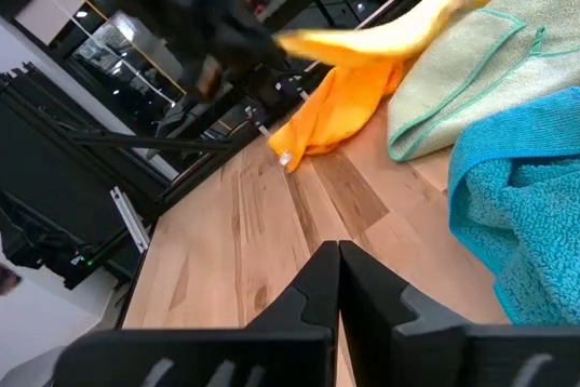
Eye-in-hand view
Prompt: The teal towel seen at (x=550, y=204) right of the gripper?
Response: yes

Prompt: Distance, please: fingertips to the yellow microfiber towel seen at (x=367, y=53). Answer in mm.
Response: Around 393 millimeters, I'd say.

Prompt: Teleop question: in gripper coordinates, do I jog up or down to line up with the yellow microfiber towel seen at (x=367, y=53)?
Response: Move up.

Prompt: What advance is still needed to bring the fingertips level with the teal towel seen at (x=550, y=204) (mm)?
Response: 79 millimeters along the approach axis.

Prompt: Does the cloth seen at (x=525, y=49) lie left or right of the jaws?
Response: For the cloth seen at (x=525, y=49), it's right.

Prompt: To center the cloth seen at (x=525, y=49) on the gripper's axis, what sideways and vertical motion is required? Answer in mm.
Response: Go 206 millimeters right and 71 millimeters up.

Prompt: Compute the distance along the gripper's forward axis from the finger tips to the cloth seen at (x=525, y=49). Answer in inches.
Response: Approximately 10.9 inches.

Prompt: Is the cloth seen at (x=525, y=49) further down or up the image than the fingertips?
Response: The cloth seen at (x=525, y=49) is further up in the image.

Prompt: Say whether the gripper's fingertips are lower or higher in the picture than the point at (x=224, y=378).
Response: In the picture, the gripper's fingertips appear higher than the point at (x=224, y=378).

